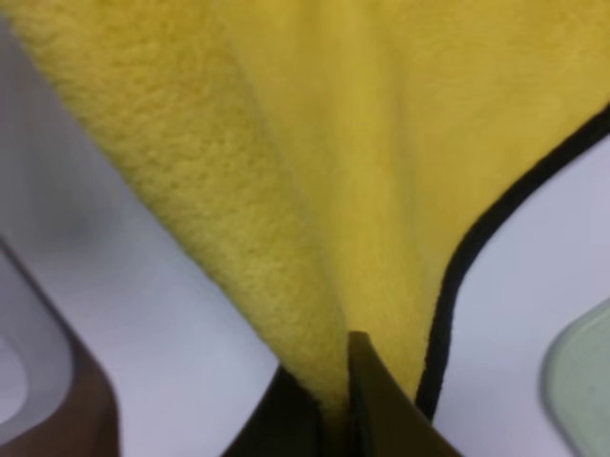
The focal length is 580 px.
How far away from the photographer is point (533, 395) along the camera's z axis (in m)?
0.29

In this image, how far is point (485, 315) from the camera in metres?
0.28

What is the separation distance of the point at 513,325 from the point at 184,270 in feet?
0.52

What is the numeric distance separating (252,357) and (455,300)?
99 millimetres

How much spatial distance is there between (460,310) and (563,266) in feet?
0.17

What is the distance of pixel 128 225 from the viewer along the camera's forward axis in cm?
25.3

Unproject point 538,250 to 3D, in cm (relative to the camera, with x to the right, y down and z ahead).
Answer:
(10.7, 1.0, 27.0)

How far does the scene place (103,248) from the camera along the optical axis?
255 millimetres

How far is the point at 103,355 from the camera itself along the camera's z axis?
0.882 feet

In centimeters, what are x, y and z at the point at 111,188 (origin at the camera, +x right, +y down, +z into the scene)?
(-8.3, -1.7, 24.8)

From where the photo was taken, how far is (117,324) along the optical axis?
0.27 m

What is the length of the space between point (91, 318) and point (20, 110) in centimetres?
9.4

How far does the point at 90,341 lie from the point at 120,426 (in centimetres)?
4.6

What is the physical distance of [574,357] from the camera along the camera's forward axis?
286 millimetres

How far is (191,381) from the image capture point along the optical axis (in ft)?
0.91

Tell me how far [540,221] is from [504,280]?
3.2 centimetres

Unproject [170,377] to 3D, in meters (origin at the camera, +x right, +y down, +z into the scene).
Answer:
(-0.064, 0.070, 0.275)

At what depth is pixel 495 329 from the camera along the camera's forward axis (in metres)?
0.28
